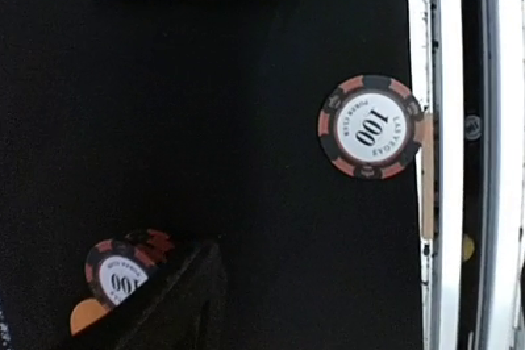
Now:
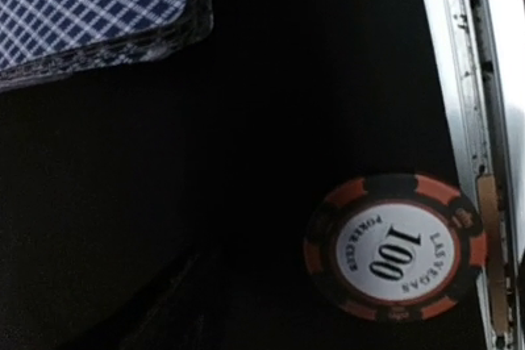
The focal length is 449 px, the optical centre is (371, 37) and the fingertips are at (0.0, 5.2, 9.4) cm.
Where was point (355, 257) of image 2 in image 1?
[349, 126]
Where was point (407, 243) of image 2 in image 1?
[379, 120]
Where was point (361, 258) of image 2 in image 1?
[352, 127]
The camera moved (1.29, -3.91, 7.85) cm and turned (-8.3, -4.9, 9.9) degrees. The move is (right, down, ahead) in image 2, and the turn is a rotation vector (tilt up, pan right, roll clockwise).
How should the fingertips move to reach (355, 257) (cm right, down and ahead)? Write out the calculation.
Same point in image 1: (349, 126)
Lens distortion: too large to triangulate
Estimated depth ~ 9.0 cm
Right of the camera ~ -0.3 cm
Down from the camera ~ 4.8 cm
From the fingertips = (right, down, depth) - fingertips = (-0.3, 4.8, 9.0) - (0.0, 5.2, 9.4) = (-0.3, -0.4, -0.4) cm
If I closed now, would that point be between the fingertips? yes
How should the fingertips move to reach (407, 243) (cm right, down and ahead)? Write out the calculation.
Same point in image 1: (379, 120)
Lens distortion: large, but it mostly cancels out here
With the camera's turn undone = (379, 120) rotated by (8.3, 4.9, -9.9) degrees = (425, 49)
Disparity in y = 49 - 243 = -194 px
Pixels from centre = 49 - 37 = 12 px
Depth = (focal length * move down - pixels from centre * move ahead) / disparity = (449 * (-3.91) - 12 * 7.85) / (-194) = (-1755.59 - 94.2) / (-194) = -1849.79 / (-194) = 9.5 cm
Right of the camera ~ 0.8 cm
Down from the camera ~ 4.7 cm
From the fingertips = (right, down, depth) - fingertips = (0.8, 4.7, 9.5) - (0.0, 5.2, 9.4) = (0.8, -0.5, 0.1) cm
If I closed now, would that point be between the fingertips? yes
